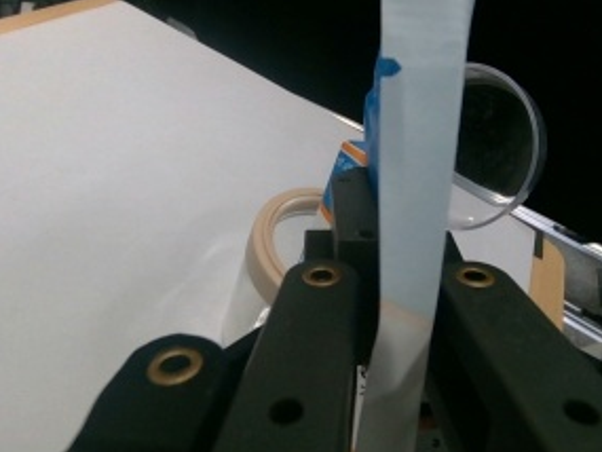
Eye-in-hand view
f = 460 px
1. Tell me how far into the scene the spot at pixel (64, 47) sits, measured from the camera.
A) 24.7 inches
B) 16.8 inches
B)
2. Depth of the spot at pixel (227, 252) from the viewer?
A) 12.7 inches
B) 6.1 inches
A)
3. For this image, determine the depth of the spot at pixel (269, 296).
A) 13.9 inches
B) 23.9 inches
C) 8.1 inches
C)
